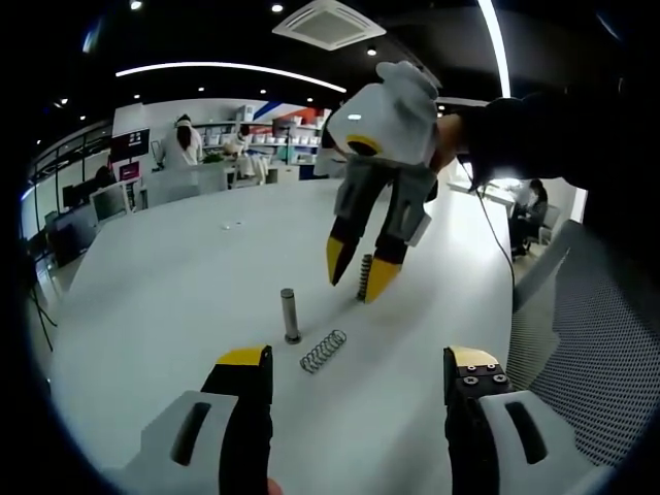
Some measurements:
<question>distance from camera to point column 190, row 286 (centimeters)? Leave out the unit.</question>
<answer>25.5</answer>
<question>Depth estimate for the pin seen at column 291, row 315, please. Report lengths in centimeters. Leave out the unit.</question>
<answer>18.6</answer>
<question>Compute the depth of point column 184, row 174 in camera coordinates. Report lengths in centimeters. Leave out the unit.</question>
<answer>82.8</answer>
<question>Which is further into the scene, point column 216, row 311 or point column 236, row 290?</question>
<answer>point column 236, row 290</answer>
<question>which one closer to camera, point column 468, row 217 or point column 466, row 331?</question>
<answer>point column 466, row 331</answer>
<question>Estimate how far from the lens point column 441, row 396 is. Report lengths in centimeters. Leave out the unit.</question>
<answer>15.0</answer>
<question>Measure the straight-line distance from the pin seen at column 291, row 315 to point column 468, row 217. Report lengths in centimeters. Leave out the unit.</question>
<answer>93.1</answer>
